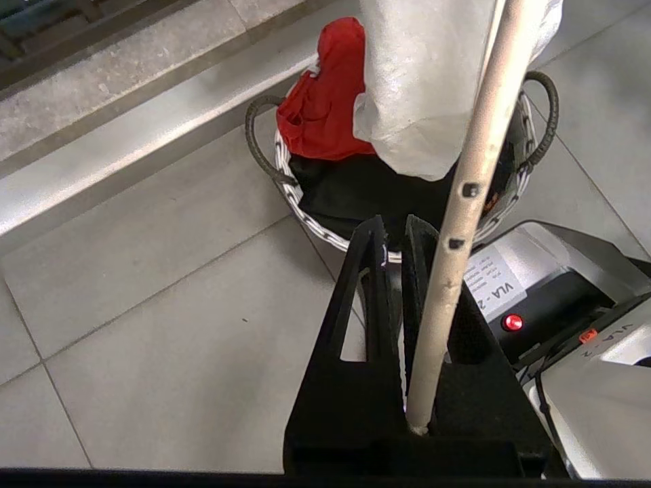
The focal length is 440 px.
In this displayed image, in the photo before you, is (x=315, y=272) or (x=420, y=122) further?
(x=315, y=272)

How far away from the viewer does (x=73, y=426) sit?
91.2 cm

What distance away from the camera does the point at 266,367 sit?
0.92 metres

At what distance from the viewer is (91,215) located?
987mm

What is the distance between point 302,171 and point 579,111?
2.354 ft

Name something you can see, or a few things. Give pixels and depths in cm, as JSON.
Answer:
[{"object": "red cloth", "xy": [323, 102], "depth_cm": 62.2}, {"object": "basket", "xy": [300, 203], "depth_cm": 63.0}]

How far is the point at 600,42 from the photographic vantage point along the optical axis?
3.263 feet

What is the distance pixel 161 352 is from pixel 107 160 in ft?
1.32

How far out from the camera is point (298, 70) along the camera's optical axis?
950 millimetres

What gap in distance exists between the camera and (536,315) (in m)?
0.66

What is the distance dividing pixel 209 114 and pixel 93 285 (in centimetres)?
43.5

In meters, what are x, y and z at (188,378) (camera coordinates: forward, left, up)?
(0.921, 0.279, -0.276)

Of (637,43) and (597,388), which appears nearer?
(597,388)

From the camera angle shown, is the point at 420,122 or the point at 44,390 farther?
the point at 44,390

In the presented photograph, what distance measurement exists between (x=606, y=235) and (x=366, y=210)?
2.085 feet

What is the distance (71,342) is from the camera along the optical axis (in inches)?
37.14

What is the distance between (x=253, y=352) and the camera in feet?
3.03

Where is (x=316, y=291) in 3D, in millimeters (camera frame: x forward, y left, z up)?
(942, 18, -101)
